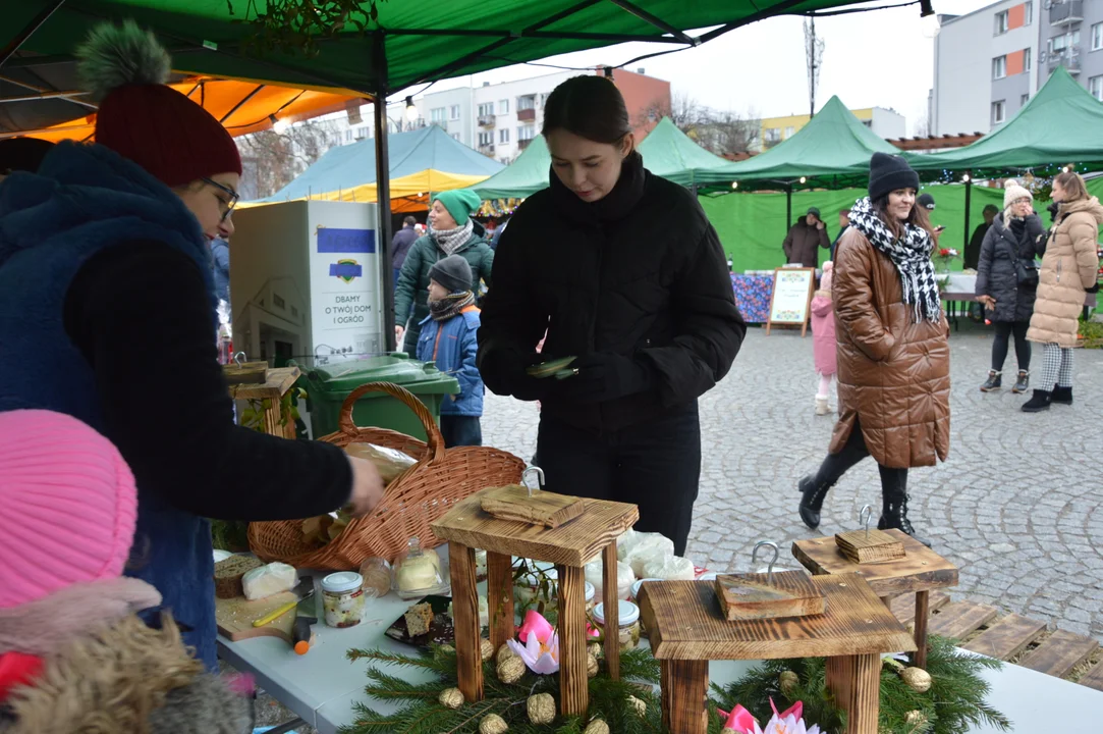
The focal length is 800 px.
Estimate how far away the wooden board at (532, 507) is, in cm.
126.5
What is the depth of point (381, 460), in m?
2.008
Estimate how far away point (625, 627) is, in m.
1.470
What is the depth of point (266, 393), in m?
2.535
